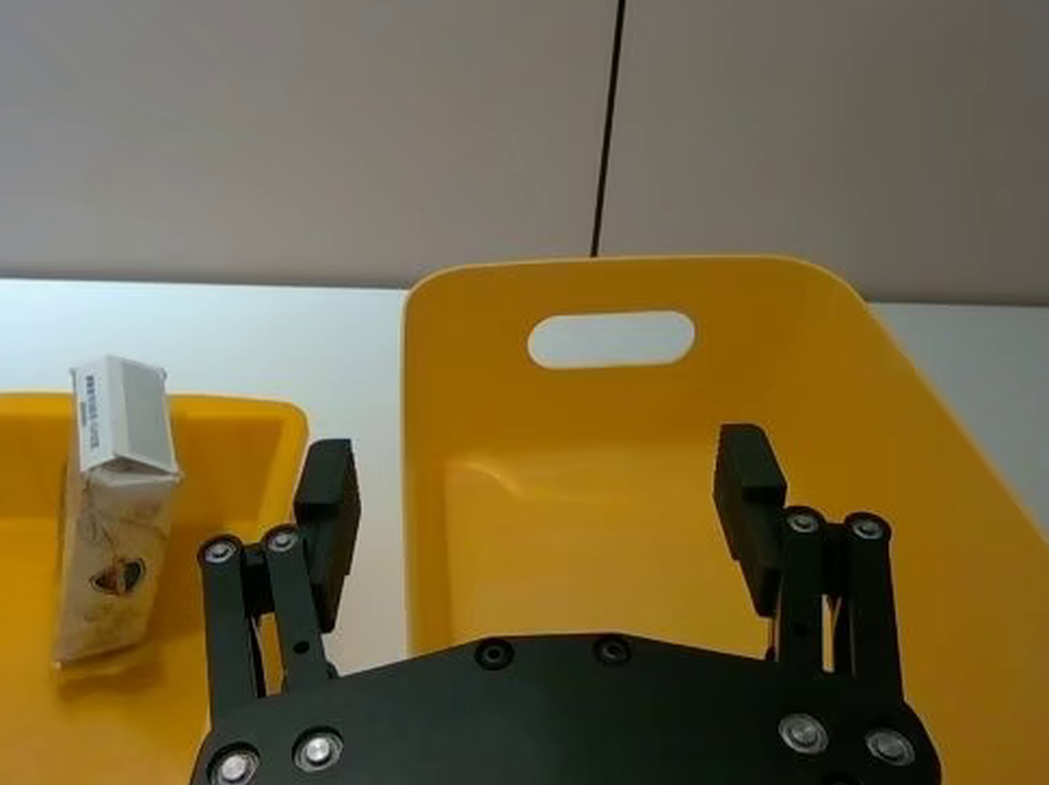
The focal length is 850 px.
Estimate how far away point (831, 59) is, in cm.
48.4
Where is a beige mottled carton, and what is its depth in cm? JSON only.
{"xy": [107, 530], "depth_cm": 30.3}
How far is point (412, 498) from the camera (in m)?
0.294
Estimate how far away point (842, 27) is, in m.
0.471
